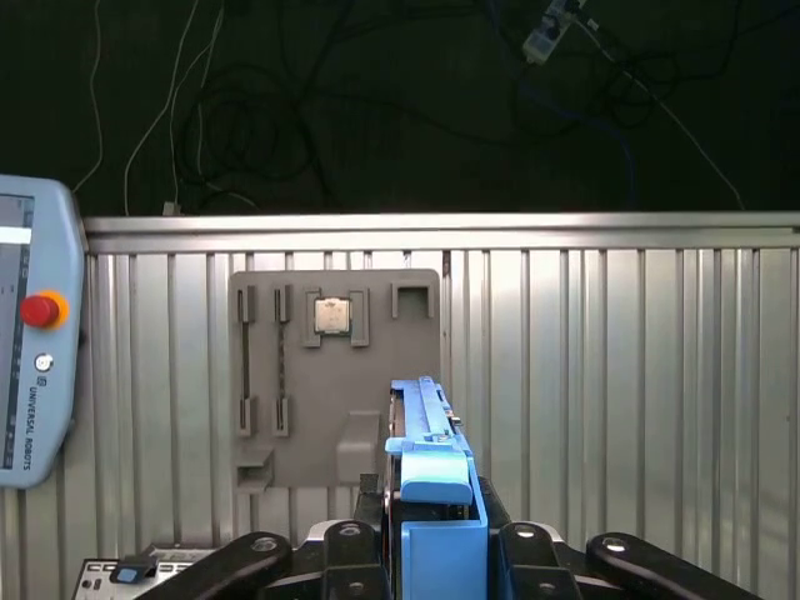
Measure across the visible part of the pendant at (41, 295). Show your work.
Real size ≈ 29.0 cm
Opposite edges: (41, 179), (41, 481)
Size in the image = 481 − 179 = 302 px
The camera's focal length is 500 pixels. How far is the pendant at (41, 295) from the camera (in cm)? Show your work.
Distance = focal length × real size ÷ size in the image = 500 × 29.0 ÷ 302 = 48.0 cm
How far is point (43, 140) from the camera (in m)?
1.34
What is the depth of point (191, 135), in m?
1.34
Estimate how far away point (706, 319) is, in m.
0.51
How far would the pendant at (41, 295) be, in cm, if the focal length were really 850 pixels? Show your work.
Distance = focal length × real size ÷ size in the image = 850 × 29.0 ÷ 302 = 81.6 cm
